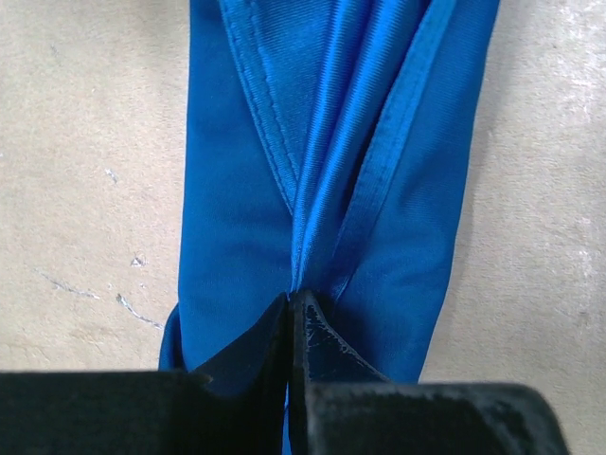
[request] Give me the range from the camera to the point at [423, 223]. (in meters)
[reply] 0.130 m.
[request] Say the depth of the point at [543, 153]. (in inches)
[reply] 5.0 in.
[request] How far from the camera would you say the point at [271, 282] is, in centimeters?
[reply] 14.9 cm.
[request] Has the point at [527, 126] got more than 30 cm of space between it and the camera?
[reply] No.
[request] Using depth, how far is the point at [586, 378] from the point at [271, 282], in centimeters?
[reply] 11.4 cm.
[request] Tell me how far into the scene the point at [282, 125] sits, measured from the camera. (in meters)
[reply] 0.139 m.
